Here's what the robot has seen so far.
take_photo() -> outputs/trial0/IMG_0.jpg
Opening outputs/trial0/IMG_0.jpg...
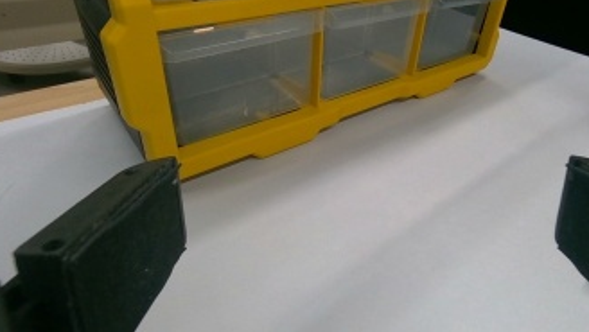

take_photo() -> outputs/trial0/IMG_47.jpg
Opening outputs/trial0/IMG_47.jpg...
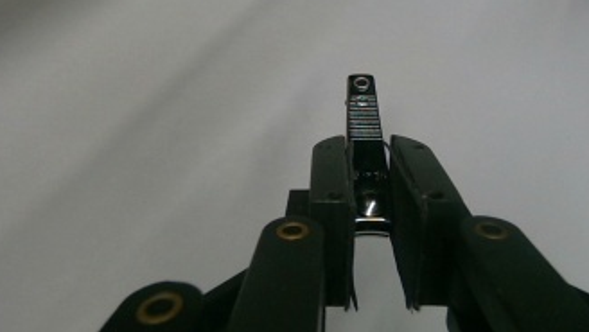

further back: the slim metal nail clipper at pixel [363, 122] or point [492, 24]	point [492, 24]
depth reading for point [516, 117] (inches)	7.0
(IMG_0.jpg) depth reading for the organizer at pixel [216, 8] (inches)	9.0
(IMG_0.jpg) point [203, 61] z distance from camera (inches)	9.9
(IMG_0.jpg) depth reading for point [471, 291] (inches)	8.6
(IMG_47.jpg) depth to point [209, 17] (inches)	7.6
